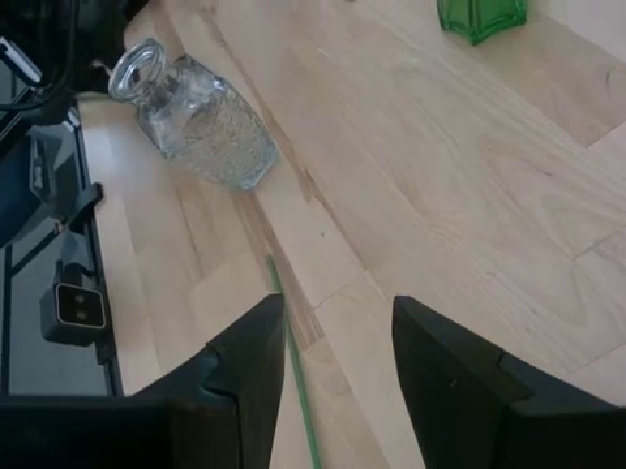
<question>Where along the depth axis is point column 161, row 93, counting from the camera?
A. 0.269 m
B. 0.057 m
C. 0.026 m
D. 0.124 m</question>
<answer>A</answer>
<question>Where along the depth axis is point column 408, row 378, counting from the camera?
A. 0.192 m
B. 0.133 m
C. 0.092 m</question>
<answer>C</answer>
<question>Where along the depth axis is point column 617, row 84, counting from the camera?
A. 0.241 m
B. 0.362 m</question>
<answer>A</answer>
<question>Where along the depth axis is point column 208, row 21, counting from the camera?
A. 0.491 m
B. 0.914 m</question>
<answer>A</answer>
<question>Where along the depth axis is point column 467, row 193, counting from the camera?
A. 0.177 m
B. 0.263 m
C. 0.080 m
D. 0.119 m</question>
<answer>B</answer>
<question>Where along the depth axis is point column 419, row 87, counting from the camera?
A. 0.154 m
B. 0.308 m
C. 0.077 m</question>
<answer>B</answer>
